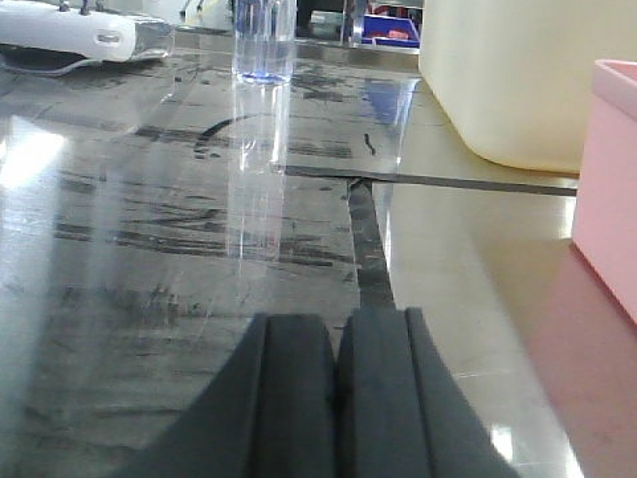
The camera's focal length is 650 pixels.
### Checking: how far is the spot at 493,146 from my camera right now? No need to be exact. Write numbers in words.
forty-seven centimetres

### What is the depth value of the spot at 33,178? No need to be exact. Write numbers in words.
thirty-eight centimetres

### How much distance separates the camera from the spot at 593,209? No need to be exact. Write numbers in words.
thirty-four centimetres

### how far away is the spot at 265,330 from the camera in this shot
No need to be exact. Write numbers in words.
ten centimetres

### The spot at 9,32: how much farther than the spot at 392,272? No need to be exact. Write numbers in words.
twenty-four centimetres

